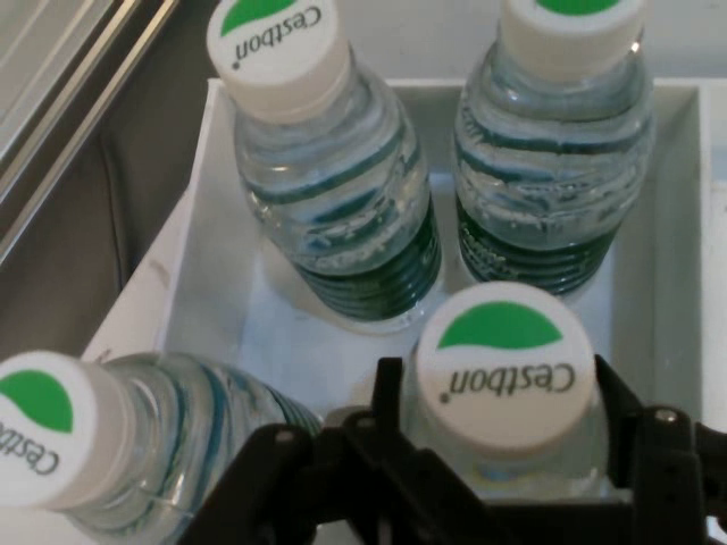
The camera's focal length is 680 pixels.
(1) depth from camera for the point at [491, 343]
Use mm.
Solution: Estimated at 152 millimeters.
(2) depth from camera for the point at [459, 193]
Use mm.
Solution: Estimated at 232 millimeters.
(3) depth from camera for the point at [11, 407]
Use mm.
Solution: Estimated at 141 millimeters.
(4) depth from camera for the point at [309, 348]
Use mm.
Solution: Estimated at 334 millimeters.
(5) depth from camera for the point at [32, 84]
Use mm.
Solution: Estimated at 436 millimeters.
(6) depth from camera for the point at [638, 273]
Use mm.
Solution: Estimated at 313 millimeters.
